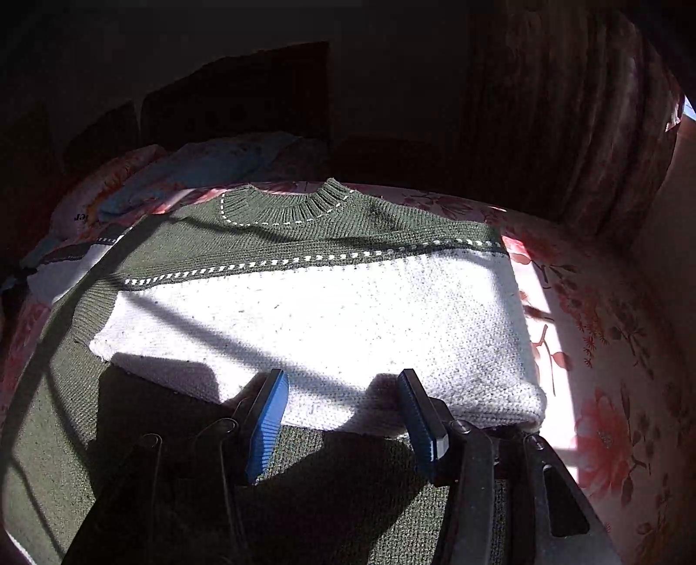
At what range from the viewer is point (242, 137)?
0.98 meters

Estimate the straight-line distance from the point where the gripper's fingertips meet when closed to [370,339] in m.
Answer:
0.02

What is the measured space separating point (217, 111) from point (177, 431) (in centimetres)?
181.2

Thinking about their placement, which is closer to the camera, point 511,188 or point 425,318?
point 425,318

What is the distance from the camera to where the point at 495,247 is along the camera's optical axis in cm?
17.5

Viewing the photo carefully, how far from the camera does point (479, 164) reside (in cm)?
89.8

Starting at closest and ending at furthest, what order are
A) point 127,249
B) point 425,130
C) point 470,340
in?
point 470,340 → point 127,249 → point 425,130

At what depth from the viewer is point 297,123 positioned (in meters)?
1.24

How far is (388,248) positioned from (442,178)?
4.061ft

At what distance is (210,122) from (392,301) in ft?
5.97

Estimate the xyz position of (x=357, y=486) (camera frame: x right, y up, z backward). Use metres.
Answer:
(0.006, -0.079, -0.097)

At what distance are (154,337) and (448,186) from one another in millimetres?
1362

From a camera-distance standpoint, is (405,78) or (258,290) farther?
(405,78)

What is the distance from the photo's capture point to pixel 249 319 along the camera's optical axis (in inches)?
5.93

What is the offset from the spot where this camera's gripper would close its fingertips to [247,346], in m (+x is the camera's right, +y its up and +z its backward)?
(-0.052, 0.013, -0.008)

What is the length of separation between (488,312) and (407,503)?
10.9 cm

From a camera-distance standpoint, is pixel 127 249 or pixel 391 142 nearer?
pixel 127 249

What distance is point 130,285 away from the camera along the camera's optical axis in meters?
0.17

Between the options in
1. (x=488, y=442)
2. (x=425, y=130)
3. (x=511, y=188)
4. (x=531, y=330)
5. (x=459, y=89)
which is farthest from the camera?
(x=425, y=130)

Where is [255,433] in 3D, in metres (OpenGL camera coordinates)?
(-0.026, -0.039, -0.072)

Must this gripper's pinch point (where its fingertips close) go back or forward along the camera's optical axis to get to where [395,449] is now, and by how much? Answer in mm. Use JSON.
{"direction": "back", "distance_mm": 22}

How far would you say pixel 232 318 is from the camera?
151 millimetres

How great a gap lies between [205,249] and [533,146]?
2.480 feet

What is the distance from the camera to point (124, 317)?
154mm

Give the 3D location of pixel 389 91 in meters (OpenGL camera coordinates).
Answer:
(0.248, 1.132, -1.092)

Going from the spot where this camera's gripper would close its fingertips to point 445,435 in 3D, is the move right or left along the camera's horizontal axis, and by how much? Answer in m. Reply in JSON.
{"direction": "right", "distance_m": 0.029}

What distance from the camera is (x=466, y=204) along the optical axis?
0.949ft
